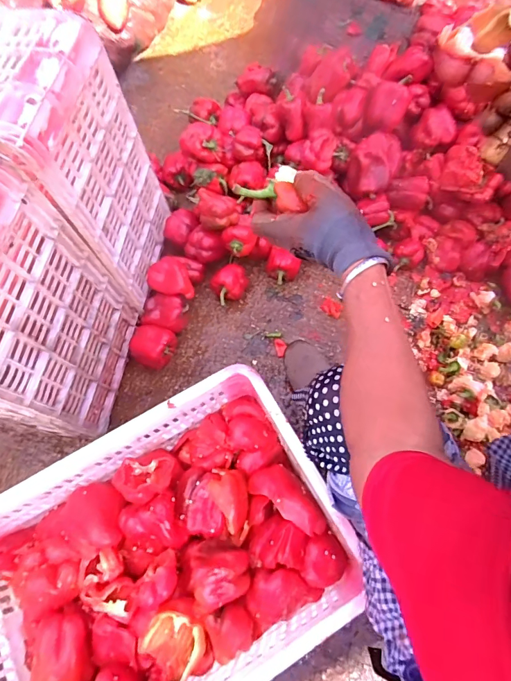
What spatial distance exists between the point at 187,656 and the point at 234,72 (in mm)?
1559

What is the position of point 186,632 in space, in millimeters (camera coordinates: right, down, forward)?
(-93, 397, 552)

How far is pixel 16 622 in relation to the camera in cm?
63.4

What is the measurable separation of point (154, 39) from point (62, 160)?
112.7 centimetres

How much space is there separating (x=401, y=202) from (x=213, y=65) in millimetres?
909

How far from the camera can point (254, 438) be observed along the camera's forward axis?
64.6cm

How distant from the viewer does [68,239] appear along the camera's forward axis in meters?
0.669

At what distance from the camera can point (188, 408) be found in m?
0.637

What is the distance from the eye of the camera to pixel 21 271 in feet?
1.878

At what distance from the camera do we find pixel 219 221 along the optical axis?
92.8cm

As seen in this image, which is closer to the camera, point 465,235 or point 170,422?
point 170,422

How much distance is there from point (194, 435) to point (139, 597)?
0.776 ft

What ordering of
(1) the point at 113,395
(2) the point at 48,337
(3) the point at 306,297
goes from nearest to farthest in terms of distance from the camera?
(2) the point at 48,337, (1) the point at 113,395, (3) the point at 306,297

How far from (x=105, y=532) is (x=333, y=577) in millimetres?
335

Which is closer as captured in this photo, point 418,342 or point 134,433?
point 134,433

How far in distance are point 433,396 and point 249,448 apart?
0.455 m

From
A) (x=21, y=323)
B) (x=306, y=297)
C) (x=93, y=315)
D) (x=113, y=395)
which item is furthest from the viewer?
(x=306, y=297)

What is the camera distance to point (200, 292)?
1021 mm

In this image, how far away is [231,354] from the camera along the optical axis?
37.29 inches

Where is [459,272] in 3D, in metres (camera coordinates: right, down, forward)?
(0.485, -0.162, 0.940)

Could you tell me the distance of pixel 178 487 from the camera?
2.103 feet

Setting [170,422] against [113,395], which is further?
[113,395]

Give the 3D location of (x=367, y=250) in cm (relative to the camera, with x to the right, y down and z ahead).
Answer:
(10.6, -8.5, 37.7)
